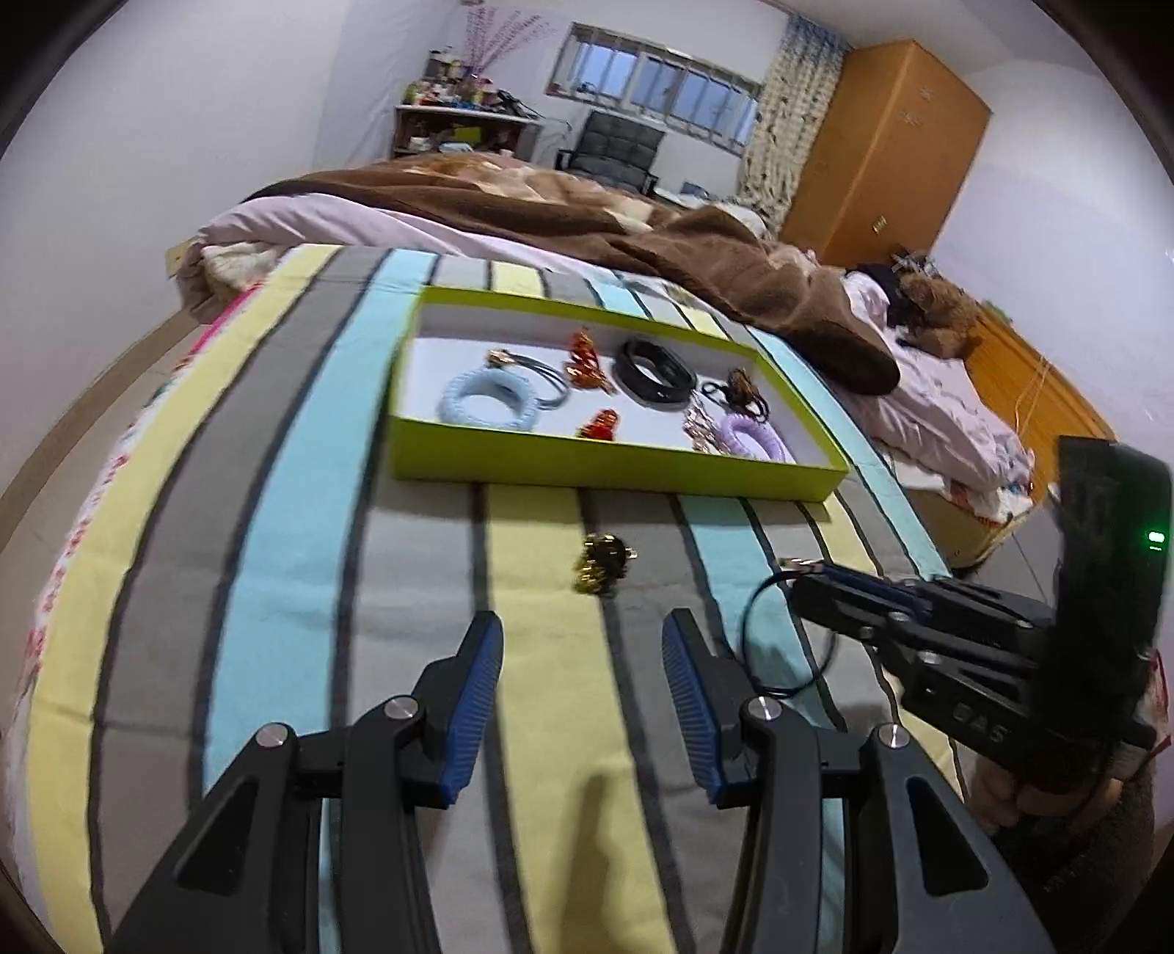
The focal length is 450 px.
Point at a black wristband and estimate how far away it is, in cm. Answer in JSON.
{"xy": [679, 379], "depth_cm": 31.3}
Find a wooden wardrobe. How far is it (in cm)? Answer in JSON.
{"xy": [874, 177], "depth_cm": 129.2}
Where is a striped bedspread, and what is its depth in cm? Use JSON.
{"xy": [246, 571], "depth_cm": 13.8}
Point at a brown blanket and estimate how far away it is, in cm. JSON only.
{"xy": [703, 249], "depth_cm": 71.2}
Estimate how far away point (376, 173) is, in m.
0.567
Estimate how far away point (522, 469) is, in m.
0.204
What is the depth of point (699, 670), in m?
0.089
